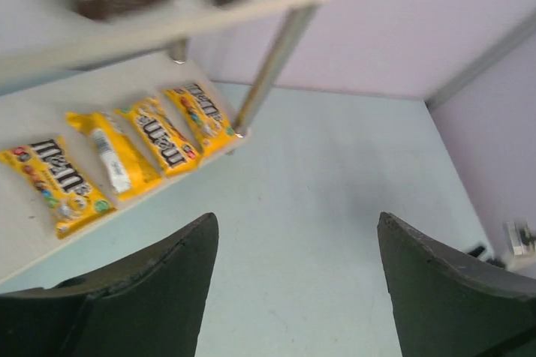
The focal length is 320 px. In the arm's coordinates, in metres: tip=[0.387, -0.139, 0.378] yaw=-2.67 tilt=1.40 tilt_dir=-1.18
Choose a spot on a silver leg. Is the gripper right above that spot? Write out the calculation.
Silver leg: pixel (300, 15)
Where the gripper would land: (181, 311)
Error right in the image ≈ 0.032 m
Error up in the image ≈ 0.259 m
Image right, in the arm's axes = (cos(yaw), sin(yaw)) = (cos(-2.67), sin(-2.67)) = (-0.891, -0.454)
Image up, in the arm's axes = (-sin(yaw), cos(yaw)) = (0.454, -0.891)
Move = error right × image right + error up × image up = 0.032 × (-0.891, -0.454) + 0.259 × (0.454, -0.891) = (0.089, -0.245) m
Goal = tip + move = (0.387, -0.139) + (0.089, -0.245) = (0.476, -0.384) m
Distance to move = √(0.089² + (-0.245)²) = 0.261 m
Lined up (within 0.02 m)? 0.261 ≥ 0.02, so no
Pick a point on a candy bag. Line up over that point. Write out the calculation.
Candy bag: pixel (79, 205)
Where the gripper would land: (181, 311)
Error right in the image ≈ -0.141 m
Error up in the image ≈ 0.097 m
Image right, in the arm's axes = (cos(yaw), sin(yaw)) = (cos(-2.67), sin(-2.67)) = (-0.891, -0.454)
Image up, in the arm's axes = (-sin(yaw), cos(yaw)) = (0.454, -0.891)
Move = error right × image right + error up × image up = -0.141 × (-0.891, -0.454) + 0.097 × (0.454, -0.891) = (0.170, -0.022) m
Goal = tip + move = (0.387, -0.139) + (0.170, -0.022) = (0.557, -0.161) m
Distance to move = √(0.170² + (-0.022)²) = 0.171 m
Lined up to begin with (within 0.02 m)? 0.171 ≥ 0.02, so no
